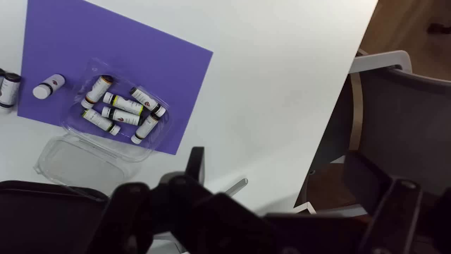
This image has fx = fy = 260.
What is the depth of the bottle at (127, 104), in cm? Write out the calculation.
Real size ≈ 7.8 cm
Edges: (104, 96), (142, 110)
Size in the image = √((142 - 104)² + (110 - 96)²) = 40 px
Distance = focal length × real size / size in the image = 260 × 7.8 / 40 = 50.7 cm
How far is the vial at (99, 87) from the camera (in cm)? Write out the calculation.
Real size ≈ 8.2 cm
Edges: (84, 107), (109, 75)
Size in the image = √((109 - 84)² + (107 - 75)²) = 41 px
Distance = focal length × real size / size in the image = 260 × 8.2 / 41 = 52.0 cm
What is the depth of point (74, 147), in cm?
57.5
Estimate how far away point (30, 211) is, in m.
0.551
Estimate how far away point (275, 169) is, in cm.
70.0
